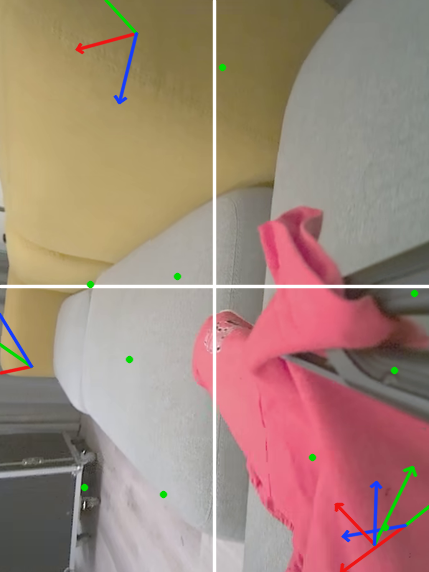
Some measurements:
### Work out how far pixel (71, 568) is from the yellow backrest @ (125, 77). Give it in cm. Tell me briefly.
272.6 cm

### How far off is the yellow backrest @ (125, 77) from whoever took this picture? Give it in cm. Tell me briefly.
I'd estimate 46.1 cm.

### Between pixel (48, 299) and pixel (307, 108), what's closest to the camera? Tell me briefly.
Pixel (307, 108) is the nearer one.

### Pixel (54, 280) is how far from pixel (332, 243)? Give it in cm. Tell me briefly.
The distance is about 190.6 cm.

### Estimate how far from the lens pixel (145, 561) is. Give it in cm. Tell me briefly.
Looks like 146.0 cm.

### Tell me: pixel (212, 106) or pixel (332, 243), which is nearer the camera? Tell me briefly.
Pixel (332, 243).

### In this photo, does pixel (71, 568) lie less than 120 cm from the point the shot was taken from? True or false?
false

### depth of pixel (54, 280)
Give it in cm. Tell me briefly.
Around 195.9 cm.

